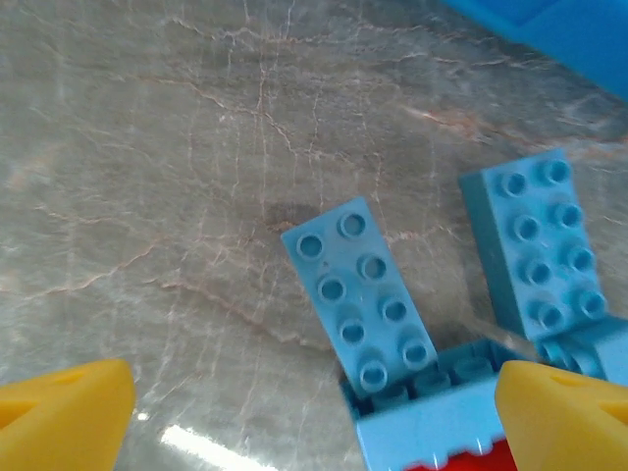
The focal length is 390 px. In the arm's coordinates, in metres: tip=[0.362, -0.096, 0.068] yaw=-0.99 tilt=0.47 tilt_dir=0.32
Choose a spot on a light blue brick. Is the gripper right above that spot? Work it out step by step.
Light blue brick: at (359, 299)
Spot straight below the gripper: (296, 326)
Gap right in the image ≈ 0.020 m
Gap up in the image ≈ 0.013 m
Image right, in the arm's axes = (cos(yaw), sin(yaw)) = (cos(-0.99), sin(-0.99)) = (0.549, -0.836)
Image up, in the arm's axes = (-sin(yaw), cos(yaw)) = (0.836, 0.549)
Move = gap right × image right + gap up × image up = 0.020 × (0.549, -0.836) + 0.013 × (0.836, 0.549) = (0.022, -0.010) m
New position = tip + move = (0.362, -0.096) + (0.022, -0.010) = (0.384, -0.106) m
Distance to move = √(0.022² + (-0.010)²) = 0.024 m
Lined up (within 0.02 m)? 0.024 ≥ 0.02, so no
